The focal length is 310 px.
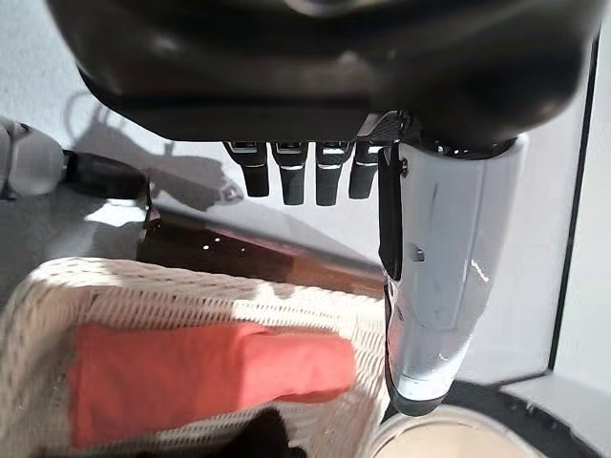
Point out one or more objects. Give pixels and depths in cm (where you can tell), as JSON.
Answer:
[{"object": "dark brown box", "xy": [248, 254], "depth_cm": 29.1}, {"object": "red cloth", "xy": [190, 377]}]

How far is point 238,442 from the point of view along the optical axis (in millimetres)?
317

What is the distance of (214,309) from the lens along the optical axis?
254 millimetres

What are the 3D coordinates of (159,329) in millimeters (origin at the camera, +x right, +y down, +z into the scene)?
(-118, 81, 241)

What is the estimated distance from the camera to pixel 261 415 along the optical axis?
1.067 ft

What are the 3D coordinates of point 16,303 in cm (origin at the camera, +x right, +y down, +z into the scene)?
(-16.0, 4.3, 16.8)

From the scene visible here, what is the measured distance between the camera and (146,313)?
237 millimetres

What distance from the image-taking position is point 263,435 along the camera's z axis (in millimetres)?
326

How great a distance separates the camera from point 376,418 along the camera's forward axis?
1.072ft

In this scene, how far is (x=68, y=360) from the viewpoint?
0.225m

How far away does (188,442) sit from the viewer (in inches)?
11.48
